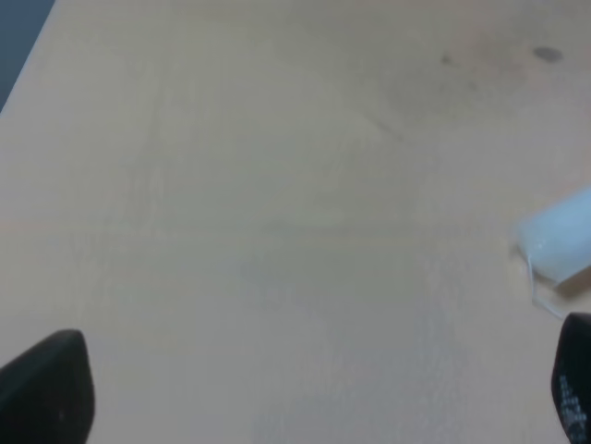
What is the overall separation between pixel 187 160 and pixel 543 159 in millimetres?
277

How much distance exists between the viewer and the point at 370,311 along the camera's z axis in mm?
370

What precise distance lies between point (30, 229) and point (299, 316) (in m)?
0.199

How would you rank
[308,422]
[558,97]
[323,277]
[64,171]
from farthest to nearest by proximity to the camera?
1. [558,97]
2. [64,171]
3. [323,277]
4. [308,422]

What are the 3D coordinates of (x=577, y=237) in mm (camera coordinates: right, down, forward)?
(177, 11, 354)

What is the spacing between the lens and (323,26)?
20.45 inches

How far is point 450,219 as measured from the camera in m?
0.410

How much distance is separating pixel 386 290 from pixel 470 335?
0.059 meters

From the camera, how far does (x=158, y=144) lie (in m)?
0.441

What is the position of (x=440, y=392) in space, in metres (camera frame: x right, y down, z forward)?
(0.089, 0.105, 0.343)

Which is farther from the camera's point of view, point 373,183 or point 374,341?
point 373,183

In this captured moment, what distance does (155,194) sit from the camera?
1.365 ft

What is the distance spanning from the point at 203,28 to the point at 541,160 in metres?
0.312

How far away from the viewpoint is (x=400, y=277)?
1.261ft

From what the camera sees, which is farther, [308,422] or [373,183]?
[373,183]

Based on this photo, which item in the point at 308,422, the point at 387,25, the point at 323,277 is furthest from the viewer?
the point at 387,25

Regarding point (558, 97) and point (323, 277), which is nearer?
point (323, 277)

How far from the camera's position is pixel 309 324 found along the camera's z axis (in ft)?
1.196

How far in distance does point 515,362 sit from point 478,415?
0.044 m

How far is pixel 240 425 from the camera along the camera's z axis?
330 mm

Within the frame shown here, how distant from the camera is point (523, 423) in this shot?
335 millimetres

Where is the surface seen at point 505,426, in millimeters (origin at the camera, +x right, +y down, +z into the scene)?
(124, 122, 334)
